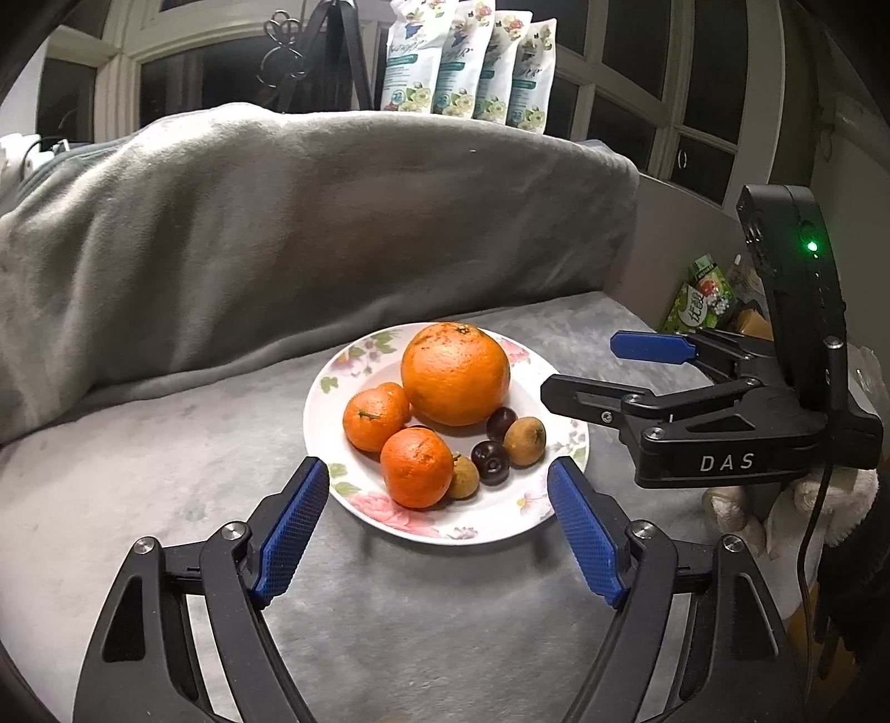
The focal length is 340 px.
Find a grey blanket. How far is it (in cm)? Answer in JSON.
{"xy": [230, 239], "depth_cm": 19.7}
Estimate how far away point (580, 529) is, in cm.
8.5
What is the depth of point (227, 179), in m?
0.17
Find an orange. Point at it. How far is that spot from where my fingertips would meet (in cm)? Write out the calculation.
Where the fingertips would meet: pixel (437, 458), depth ≈ 13.1 cm
Orange: pixel (455, 370), depth ≈ 20.1 cm
Ahead = object depth - fingertip depth = 20.1 - 13.1 = 7.0 cm
Right of the fingertips ≈ 1.1 cm
Down from the fingertips ≈ -3.4 cm
Total distance = √(ahead² + right² + down²) = √(7.0² + 1.1² + (-3.4)²) = 7.9 cm
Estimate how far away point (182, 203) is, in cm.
16.4
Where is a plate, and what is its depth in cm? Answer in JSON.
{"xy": [511, 508], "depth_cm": 16.9}
